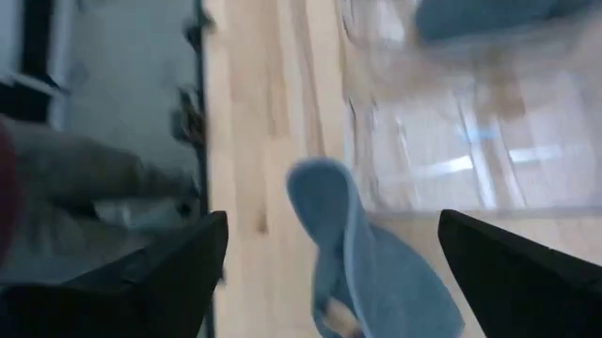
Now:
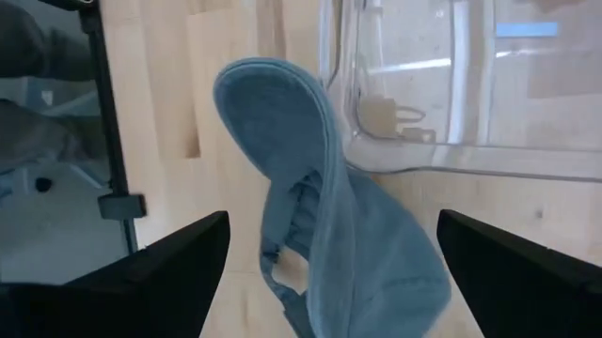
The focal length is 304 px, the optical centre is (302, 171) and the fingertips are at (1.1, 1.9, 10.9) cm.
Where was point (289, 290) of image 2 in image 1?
[335, 333]
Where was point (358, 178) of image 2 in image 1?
[379, 230]
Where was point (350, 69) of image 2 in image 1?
[365, 163]
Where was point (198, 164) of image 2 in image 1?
[265, 238]
